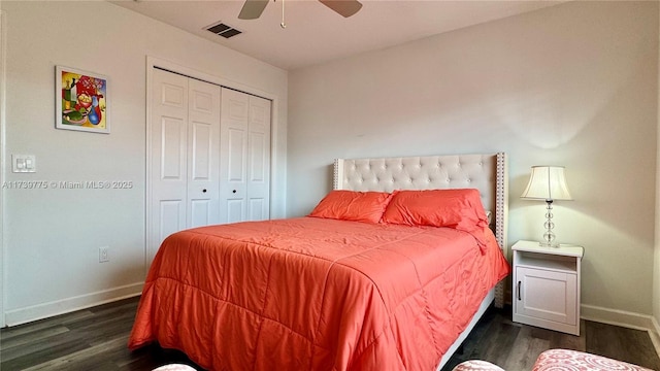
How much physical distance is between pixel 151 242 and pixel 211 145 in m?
1.15

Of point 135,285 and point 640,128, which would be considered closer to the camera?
point 640,128

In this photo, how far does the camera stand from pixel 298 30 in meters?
3.21

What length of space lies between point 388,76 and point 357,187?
1227 millimetres

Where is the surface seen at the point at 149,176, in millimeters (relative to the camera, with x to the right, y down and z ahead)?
(-1668, -81, 3068)

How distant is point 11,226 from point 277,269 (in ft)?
7.16

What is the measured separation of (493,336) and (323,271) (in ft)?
5.15

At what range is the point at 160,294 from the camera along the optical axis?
1960mm

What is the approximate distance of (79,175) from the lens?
2656mm

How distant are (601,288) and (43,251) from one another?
4.20 m

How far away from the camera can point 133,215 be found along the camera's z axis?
298 centimetres

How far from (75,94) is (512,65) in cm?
357

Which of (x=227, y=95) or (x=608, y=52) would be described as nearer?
(x=608, y=52)

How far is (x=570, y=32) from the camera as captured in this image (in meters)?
2.61

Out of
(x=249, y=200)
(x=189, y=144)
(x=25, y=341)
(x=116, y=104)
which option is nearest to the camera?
(x=25, y=341)

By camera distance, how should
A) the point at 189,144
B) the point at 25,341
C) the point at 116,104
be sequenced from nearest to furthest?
the point at 25,341, the point at 116,104, the point at 189,144

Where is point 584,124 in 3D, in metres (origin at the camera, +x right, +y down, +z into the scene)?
(1.95, -0.47, 2.55)

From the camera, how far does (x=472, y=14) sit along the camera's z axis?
285 centimetres

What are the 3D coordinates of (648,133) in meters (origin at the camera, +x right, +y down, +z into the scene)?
(2.24, -0.37, 2.34)

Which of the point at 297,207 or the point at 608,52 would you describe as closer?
the point at 608,52

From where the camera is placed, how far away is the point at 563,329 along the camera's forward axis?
7.54 ft

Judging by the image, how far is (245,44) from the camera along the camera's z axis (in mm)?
3578

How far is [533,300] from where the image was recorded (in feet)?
7.91
